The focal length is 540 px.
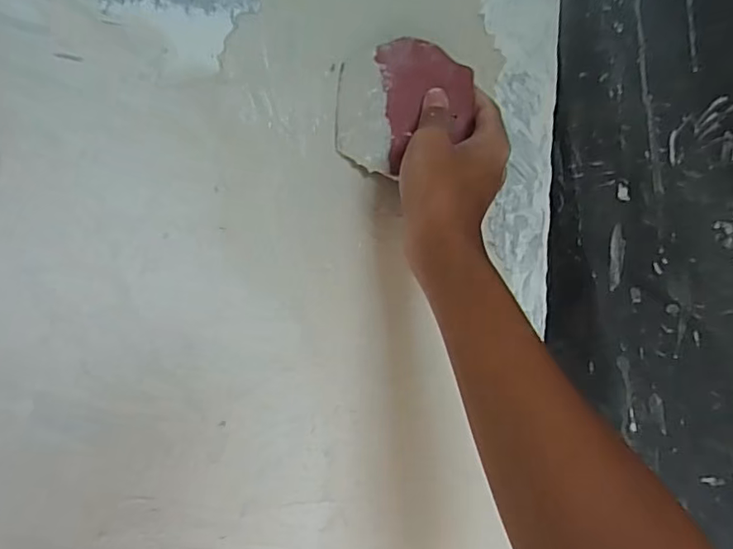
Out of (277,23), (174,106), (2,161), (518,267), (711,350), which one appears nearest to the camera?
(2,161)

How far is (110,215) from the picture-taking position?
31.2 cm

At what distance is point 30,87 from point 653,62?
413 millimetres

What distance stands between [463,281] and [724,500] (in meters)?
0.278

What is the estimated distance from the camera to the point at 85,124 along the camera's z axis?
30.3 cm

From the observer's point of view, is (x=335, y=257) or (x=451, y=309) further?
(x=335, y=257)

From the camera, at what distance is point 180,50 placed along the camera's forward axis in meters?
0.329

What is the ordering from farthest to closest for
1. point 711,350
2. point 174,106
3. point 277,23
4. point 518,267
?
point 518,267 → point 711,350 → point 277,23 → point 174,106

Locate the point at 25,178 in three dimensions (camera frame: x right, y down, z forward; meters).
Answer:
(-0.183, -0.051, 0.285)

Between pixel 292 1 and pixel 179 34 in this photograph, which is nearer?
pixel 179 34

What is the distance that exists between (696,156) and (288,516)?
377mm

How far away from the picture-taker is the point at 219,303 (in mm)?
345

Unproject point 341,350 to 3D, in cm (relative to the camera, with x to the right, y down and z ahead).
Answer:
(-1.8, 5.5, 38.9)

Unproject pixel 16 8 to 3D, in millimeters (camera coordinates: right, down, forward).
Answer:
(-186, -141, 285)

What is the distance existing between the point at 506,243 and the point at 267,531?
28.7 centimetres

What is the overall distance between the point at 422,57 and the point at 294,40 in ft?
0.296

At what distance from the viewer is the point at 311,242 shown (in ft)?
1.228

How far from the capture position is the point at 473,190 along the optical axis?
332 mm

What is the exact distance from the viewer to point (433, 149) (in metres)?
0.334

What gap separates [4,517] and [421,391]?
0.902 ft

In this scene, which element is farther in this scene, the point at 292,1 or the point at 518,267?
the point at 518,267

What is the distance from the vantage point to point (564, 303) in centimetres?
50.0

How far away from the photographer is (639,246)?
44.0cm
